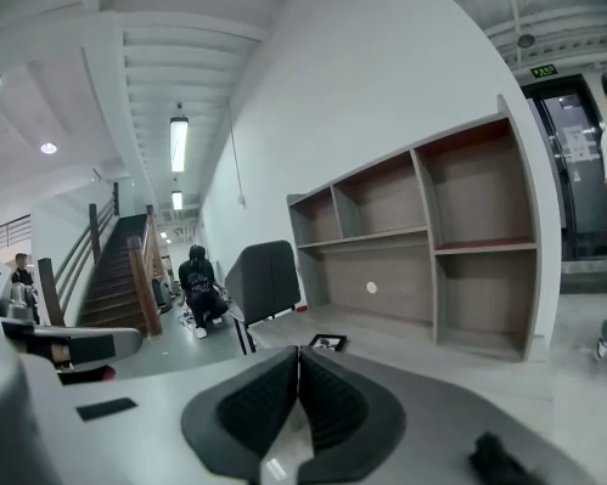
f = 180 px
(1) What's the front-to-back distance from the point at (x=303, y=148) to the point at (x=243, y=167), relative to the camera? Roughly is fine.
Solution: 0.7m
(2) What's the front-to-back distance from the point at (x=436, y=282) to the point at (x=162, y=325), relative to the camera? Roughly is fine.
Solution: 1.7m
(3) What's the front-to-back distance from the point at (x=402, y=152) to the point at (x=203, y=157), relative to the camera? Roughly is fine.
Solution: 2.4m
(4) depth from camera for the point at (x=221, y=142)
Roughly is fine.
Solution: 2.1m
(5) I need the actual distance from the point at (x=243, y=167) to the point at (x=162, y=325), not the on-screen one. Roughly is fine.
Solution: 2.5m
